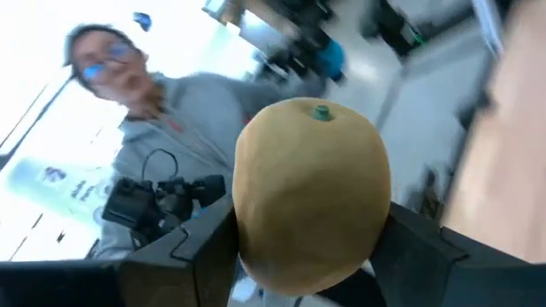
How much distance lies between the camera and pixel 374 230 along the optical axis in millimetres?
82

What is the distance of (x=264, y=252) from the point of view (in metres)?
0.084

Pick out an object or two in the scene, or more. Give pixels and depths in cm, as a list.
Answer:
- brown fruit [309,205]: 7.7 cm

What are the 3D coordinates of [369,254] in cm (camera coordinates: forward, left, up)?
(8.7, -2.9, -3.1)

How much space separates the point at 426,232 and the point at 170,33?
311.8cm

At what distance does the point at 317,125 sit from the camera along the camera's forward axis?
80mm

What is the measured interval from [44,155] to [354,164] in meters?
3.003

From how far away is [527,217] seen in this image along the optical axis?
12.53 inches

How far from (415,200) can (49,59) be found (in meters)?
3.031

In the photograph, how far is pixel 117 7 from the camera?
2.632 meters

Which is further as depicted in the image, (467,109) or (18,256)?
(18,256)

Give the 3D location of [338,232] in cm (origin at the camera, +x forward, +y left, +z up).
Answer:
(8.0, -1.8, -2.2)

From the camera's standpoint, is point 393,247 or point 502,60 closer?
point 393,247

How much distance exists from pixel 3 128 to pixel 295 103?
120.95 inches

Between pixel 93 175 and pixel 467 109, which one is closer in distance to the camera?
pixel 467 109

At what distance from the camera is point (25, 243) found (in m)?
2.295

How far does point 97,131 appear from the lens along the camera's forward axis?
2515 millimetres

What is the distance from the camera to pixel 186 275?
5.5 centimetres
